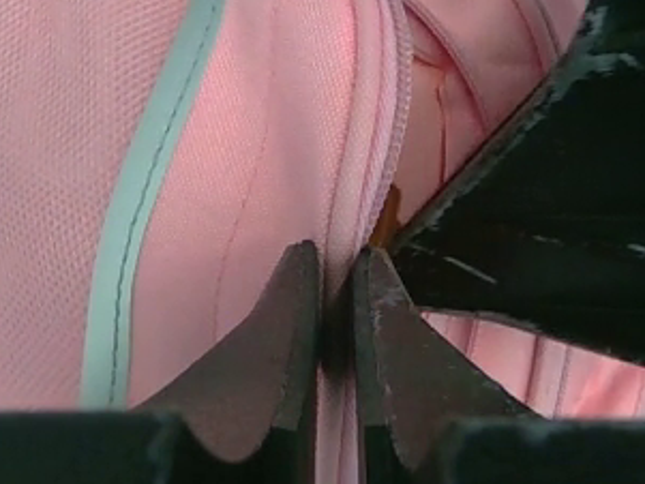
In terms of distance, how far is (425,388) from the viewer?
0.276 feet

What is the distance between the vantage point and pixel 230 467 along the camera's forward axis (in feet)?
0.137

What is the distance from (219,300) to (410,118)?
7.3 cm

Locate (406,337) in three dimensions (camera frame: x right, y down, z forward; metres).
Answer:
(0.010, 0.011, 0.099)

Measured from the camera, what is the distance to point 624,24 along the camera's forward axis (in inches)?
5.14

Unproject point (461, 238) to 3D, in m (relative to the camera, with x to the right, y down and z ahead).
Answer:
(0.028, 0.000, 0.170)

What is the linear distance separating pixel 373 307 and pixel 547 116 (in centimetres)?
5.8

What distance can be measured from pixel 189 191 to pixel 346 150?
3.3cm

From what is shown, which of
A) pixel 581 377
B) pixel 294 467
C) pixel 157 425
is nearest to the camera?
pixel 157 425

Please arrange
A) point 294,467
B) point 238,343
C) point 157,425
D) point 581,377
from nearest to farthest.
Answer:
point 157,425 < point 294,467 < point 238,343 < point 581,377

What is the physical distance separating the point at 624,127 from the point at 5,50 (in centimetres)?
12.8

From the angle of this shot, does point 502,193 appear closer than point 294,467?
No

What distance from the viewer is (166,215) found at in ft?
0.528

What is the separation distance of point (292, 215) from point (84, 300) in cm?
4.7

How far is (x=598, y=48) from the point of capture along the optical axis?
0.135 m

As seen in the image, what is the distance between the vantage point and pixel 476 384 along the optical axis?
0.085 metres

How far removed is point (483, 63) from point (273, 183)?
81 millimetres

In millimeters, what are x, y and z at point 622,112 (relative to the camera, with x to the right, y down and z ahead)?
(51, -22, 139)

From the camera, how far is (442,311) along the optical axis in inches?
7.19

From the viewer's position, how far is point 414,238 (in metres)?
0.176

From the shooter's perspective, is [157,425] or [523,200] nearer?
[157,425]

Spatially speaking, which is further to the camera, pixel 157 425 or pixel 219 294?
pixel 219 294

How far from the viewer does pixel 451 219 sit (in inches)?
6.63
